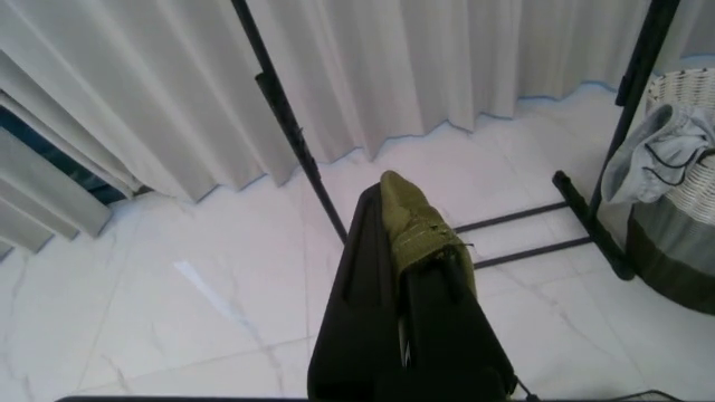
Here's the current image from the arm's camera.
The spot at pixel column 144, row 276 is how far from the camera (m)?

Roughly 1.425 m from the viewpoint.

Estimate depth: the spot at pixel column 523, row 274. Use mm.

It's 1062 mm away.

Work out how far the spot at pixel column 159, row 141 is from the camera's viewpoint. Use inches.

55.7 in or so.

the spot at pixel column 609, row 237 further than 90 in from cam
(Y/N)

N.

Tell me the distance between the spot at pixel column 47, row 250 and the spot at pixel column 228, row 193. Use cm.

The distance is about 89.9 cm.

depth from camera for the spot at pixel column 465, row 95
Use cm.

Close to 137.1 cm.

